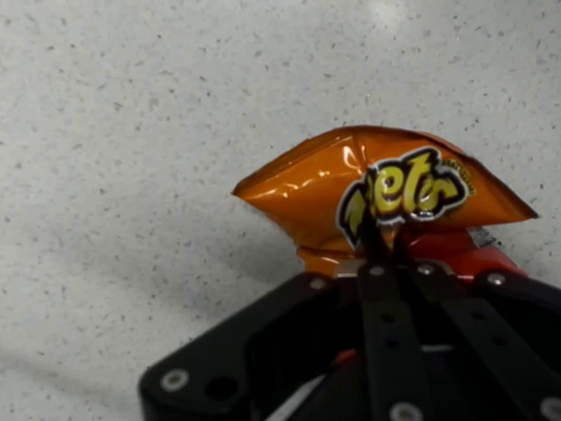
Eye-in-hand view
the spot at <390, 297> depth (from camera): 4.2 in.
the spot at <546, 217> camera range: 7.8 in.
camera-to-spot at <17, 148> distance: 7.4 in.
the spot at <542, 399> camera distance: 2.8 in.
the spot at <229, 201> depth value: 7.7 in.
